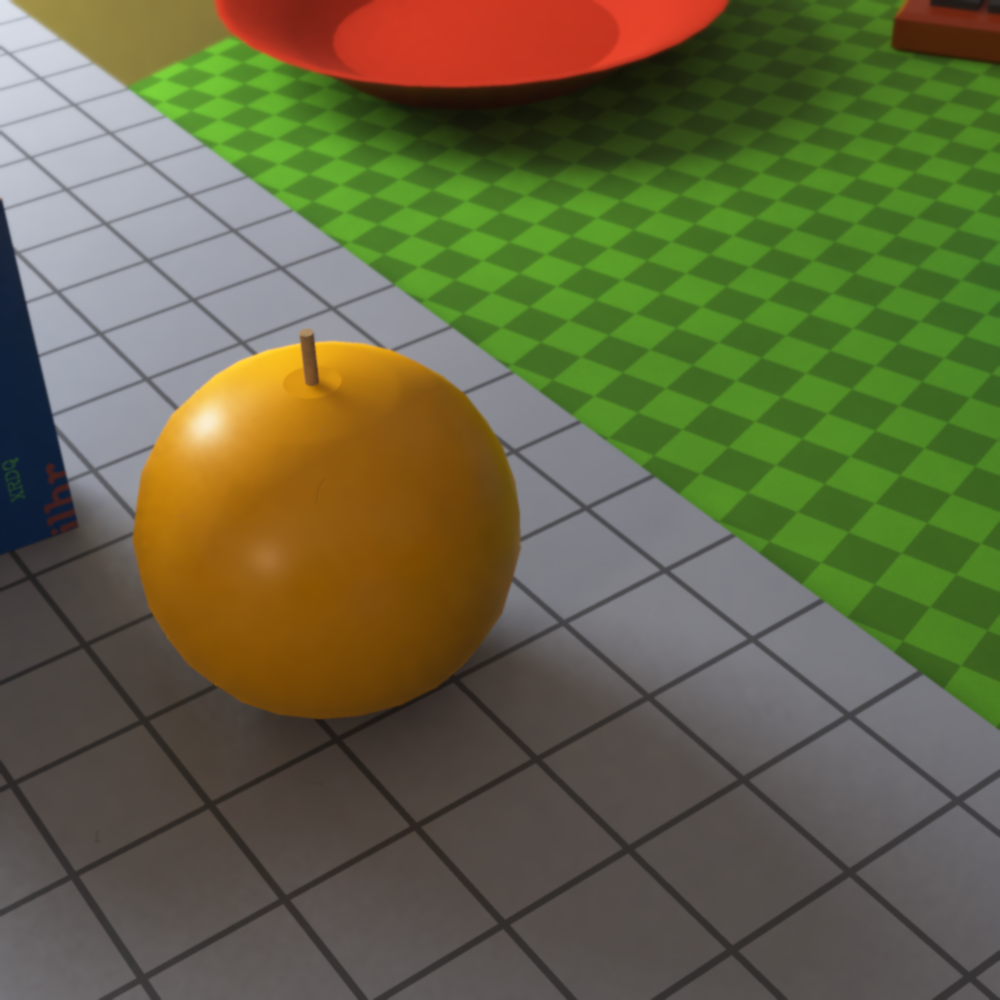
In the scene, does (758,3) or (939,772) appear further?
(758,3)

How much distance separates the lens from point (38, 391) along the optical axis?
0.347 metres

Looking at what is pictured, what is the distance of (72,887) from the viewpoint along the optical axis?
0.958 ft

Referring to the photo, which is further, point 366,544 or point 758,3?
point 758,3

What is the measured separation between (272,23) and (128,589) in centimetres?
27.8

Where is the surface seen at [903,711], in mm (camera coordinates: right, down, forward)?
(76, 40, 319)

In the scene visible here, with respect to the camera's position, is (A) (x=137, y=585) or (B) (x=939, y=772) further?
(A) (x=137, y=585)

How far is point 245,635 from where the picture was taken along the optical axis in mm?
286

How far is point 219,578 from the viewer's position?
284 millimetres

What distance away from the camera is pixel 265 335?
1.418 ft

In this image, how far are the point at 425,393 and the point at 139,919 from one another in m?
0.103

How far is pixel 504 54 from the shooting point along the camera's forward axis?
1.856 ft

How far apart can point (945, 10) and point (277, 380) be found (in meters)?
0.352

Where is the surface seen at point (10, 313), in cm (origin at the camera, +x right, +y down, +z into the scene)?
(-9.7, -3.7, 33.5)

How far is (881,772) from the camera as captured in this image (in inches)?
12.10

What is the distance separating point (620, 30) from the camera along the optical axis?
0.579 meters

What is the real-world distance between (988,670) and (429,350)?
16.3 cm

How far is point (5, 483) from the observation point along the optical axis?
35.5cm

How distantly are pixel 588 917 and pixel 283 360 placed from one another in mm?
111

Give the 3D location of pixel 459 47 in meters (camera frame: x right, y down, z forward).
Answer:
(-0.014, -0.153, 0.572)

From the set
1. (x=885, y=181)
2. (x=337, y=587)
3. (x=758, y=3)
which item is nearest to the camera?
(x=337, y=587)

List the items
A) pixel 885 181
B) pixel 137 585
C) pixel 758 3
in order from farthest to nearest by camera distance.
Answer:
pixel 758 3
pixel 885 181
pixel 137 585

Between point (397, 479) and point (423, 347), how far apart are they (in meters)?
0.145
